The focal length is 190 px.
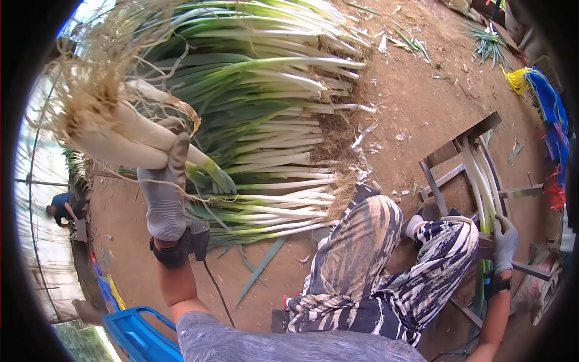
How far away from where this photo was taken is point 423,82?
2.139 feet

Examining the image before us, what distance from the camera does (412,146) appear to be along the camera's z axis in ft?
2.162

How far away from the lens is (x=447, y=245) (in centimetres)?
27.3

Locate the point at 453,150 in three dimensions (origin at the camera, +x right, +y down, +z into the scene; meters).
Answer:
(0.379, -0.090, 0.327)

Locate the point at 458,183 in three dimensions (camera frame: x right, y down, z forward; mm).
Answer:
(699, -14, 587)

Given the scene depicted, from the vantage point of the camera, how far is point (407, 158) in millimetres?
663

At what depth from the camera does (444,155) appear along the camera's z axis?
0.374 metres

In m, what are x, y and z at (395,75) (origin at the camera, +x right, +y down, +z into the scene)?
(0.471, -0.538, 0.687)

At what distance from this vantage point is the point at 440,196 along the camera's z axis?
17.72 inches

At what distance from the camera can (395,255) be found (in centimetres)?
64.0

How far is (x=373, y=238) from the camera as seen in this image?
0.302m

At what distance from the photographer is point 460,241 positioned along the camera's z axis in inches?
9.76
